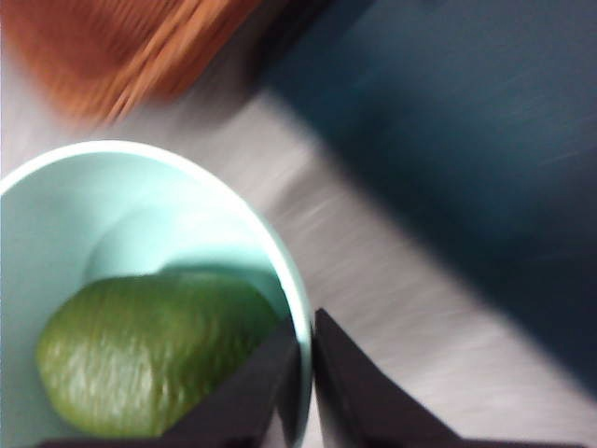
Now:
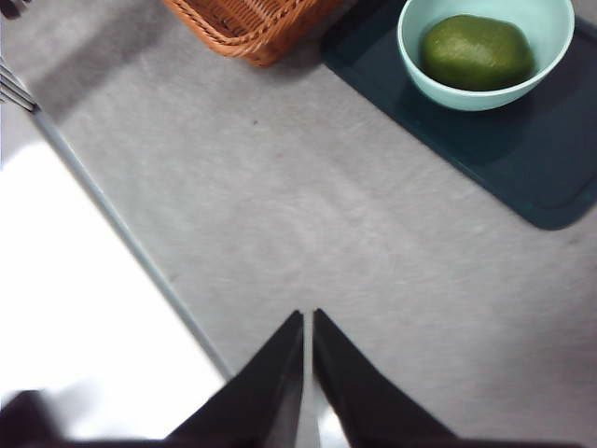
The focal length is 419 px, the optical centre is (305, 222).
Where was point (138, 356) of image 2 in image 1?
out of view
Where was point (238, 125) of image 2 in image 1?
hidden
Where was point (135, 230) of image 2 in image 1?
hidden
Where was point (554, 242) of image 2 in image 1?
out of view
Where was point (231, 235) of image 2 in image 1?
hidden
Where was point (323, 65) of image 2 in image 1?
[256, 99]
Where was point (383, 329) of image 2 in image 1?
out of view
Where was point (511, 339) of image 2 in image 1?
out of view
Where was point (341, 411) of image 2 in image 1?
on the gripper
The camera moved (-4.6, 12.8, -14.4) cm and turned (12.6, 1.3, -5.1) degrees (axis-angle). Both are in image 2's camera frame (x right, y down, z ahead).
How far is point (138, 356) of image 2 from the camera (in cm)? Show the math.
Same point in image 1: out of view, so can't triangulate
Depth ~ 34.4 cm
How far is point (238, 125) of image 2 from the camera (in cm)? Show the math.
Same point in image 1: hidden, so can't triangulate
Depth ~ 39.3 cm
